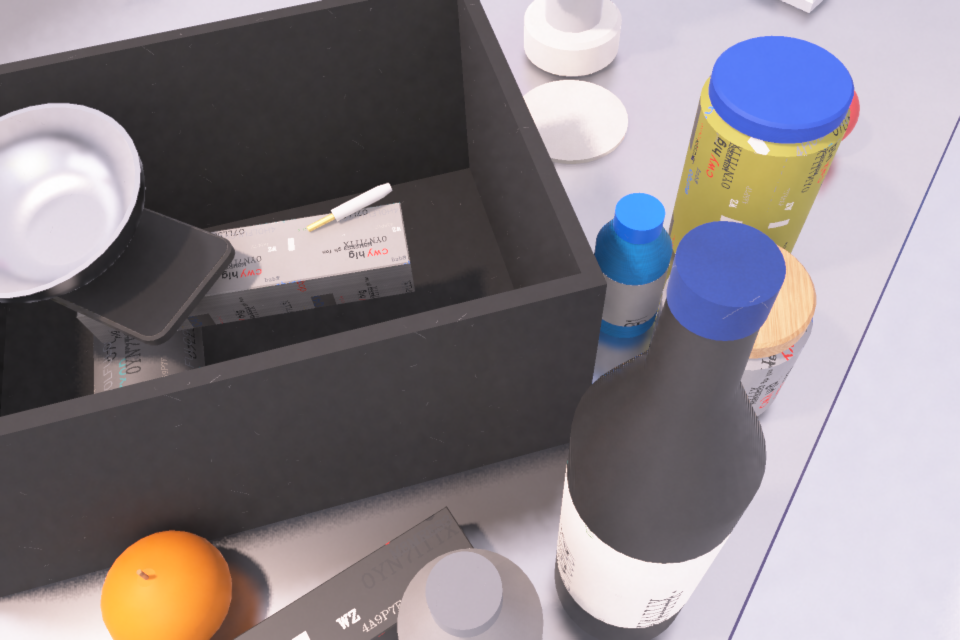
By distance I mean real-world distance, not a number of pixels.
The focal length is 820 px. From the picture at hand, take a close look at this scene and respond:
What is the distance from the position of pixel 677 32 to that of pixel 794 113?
316 millimetres

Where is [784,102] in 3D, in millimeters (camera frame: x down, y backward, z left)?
(-125, -470, -176)

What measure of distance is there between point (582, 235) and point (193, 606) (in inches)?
10.94

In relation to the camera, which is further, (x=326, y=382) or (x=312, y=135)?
(x=312, y=135)

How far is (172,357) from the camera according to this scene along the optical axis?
501 mm

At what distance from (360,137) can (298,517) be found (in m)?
0.276

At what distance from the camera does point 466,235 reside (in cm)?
61.9

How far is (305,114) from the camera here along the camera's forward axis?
22.48 inches

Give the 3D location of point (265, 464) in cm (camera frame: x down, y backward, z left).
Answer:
(7.8, -43.9, 11.5)

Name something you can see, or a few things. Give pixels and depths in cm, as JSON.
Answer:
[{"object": "plug", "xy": [353, 205], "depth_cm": 49.2}]

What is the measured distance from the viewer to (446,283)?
59.5 cm

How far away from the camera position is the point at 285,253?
19.22 inches

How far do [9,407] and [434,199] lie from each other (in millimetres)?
334

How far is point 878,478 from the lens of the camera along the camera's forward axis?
4.191 ft

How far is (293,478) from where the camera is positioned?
0.461 m

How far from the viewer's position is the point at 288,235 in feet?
1.620

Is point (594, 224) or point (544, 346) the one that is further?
point (594, 224)

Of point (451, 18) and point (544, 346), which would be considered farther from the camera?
point (451, 18)
